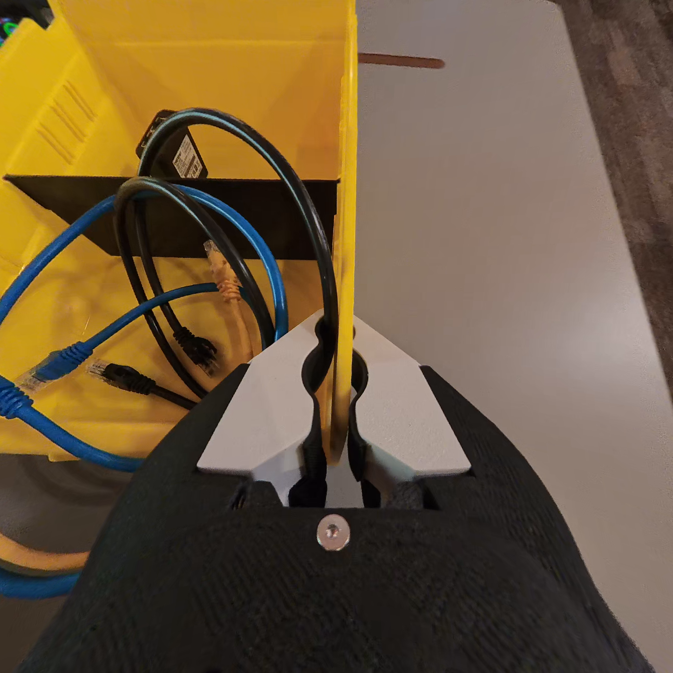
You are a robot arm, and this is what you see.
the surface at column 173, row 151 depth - 7.9 inches.
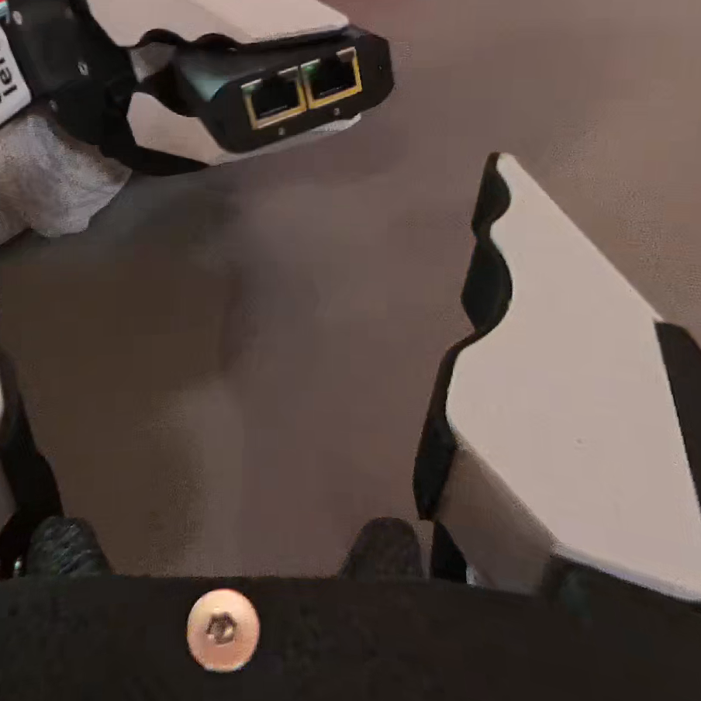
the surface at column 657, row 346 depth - 3.6 inches.
